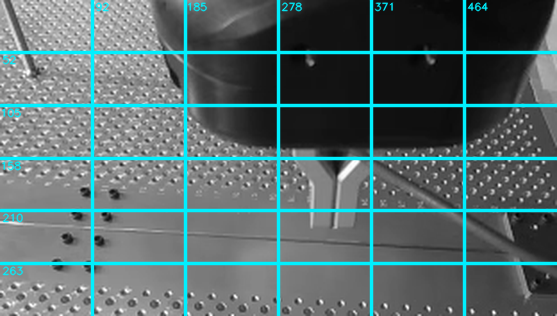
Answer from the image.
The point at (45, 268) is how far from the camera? 51.4 cm
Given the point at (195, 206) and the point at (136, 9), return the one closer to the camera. the point at (195, 206)
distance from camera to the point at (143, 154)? 62.2 cm
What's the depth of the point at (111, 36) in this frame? 77.8 cm
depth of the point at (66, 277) 50.7 cm
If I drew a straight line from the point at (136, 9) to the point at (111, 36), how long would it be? 7.5 cm
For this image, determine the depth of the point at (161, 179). 59.6 cm
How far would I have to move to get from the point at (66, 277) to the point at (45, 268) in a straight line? 2.4 cm
